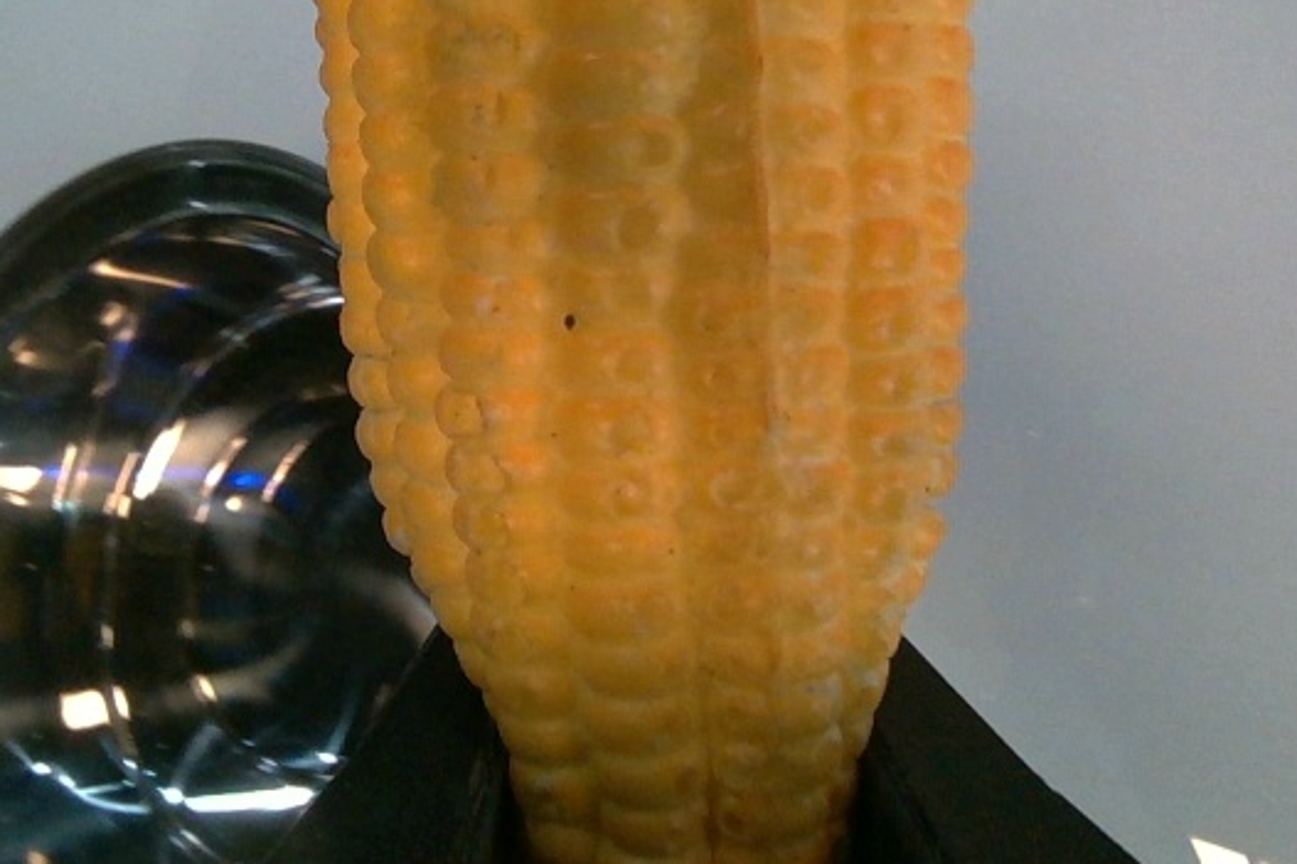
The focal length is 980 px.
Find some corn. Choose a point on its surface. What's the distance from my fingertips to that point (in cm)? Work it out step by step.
Where the fingertips would meet: pixel (648, 554), depth ≈ 10.0 cm
Corn: pixel (646, 299), depth ≈ 6.2 cm
Ahead = object depth − fingertip depth = 6.2 − 10.0 = -3.8 cm
Right of the fingertips ≈ -0.3 cm
Down from the fingertips ≈ -2.5 cm
Straight-line distance = √(ahead² + right² + down²) = √((-3.8)² + (-0.3)² + (-2.5)²) = 4.6 cm
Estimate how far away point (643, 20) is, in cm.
6.0
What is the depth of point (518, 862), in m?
0.070
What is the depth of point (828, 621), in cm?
6.5
